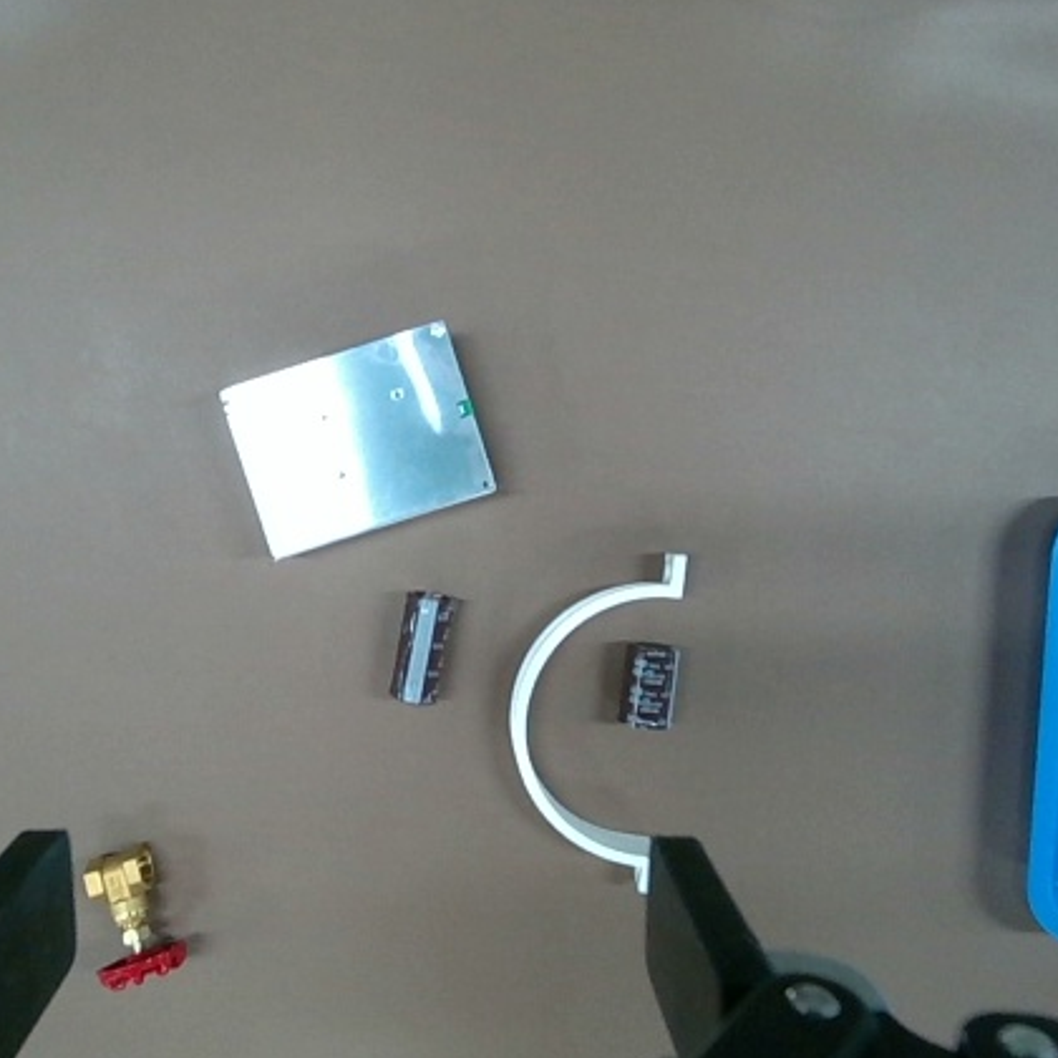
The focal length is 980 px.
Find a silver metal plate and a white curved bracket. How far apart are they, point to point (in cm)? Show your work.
Silver metal plate: at (358, 439), depth ~ 54.0 cm
White curved bracket: at (618, 847), depth ~ 56.9 cm
Difference across the image ~ 27.9 cm
Depth difference = 56.9 - 54.0 = 2.9 cm
Straight-line distance = sqrt(difference across the image**2 + depth difference**2) = sqrt(27.9**2 + 2.9**2) = 28.1 cm
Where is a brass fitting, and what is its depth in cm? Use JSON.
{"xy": [119, 875], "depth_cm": 57.4}
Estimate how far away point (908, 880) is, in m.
0.59
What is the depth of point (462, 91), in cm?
56.6
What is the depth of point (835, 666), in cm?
58.3
